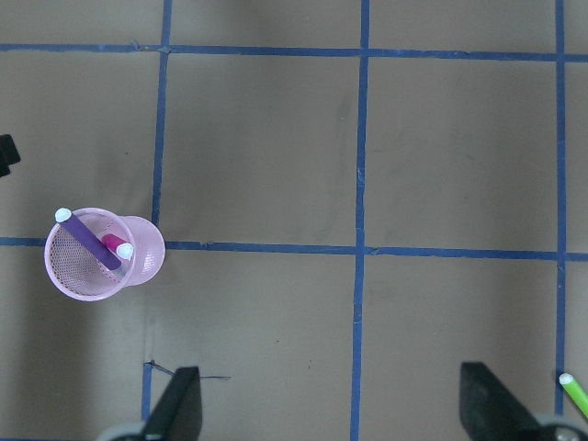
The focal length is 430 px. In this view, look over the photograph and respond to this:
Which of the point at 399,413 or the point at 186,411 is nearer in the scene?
the point at 186,411

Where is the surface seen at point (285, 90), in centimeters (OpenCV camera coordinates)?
(-1.3, -15.8, 52.0)

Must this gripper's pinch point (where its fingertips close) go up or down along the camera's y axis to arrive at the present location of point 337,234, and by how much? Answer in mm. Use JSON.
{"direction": "up", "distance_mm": 41}

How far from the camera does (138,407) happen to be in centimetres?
50.8

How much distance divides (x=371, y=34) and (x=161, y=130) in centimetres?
28.2

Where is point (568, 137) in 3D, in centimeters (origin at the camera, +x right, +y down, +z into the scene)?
(32.8, -10.0, 51.2)

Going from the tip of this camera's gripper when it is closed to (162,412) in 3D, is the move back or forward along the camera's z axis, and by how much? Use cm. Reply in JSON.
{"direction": "back", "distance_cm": 4.4}

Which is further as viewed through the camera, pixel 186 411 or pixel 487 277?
pixel 487 277

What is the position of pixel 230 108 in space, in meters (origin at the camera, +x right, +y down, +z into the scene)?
(-0.080, -0.136, 0.521)

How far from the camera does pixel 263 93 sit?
52.1 cm

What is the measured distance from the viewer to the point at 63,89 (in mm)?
525

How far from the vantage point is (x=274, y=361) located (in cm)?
50.7

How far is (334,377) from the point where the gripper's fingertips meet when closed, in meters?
0.369

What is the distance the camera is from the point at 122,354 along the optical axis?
511 mm

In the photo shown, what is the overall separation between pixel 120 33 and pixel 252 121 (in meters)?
0.197

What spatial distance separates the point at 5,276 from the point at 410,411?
1.682 feet

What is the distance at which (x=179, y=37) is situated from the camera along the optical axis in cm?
52.5

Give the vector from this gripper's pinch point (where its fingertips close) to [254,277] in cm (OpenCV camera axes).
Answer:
(-6.2, 1.1, 35.1)

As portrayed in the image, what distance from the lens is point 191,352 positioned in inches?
20.05

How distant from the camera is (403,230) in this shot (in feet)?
1.676

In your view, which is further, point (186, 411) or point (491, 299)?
point (491, 299)

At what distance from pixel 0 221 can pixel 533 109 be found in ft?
2.171

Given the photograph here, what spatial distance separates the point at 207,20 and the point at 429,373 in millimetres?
503

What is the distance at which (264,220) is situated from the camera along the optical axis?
0.514 meters
